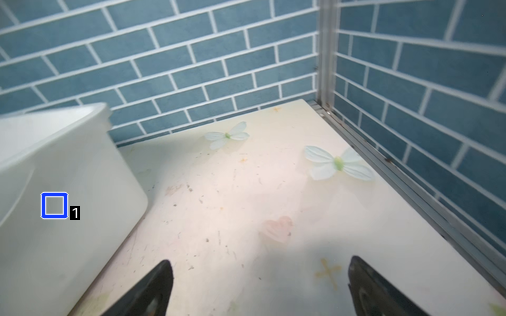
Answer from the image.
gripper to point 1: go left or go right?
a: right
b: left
b
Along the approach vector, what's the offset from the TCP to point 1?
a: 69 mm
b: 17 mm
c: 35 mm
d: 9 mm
a
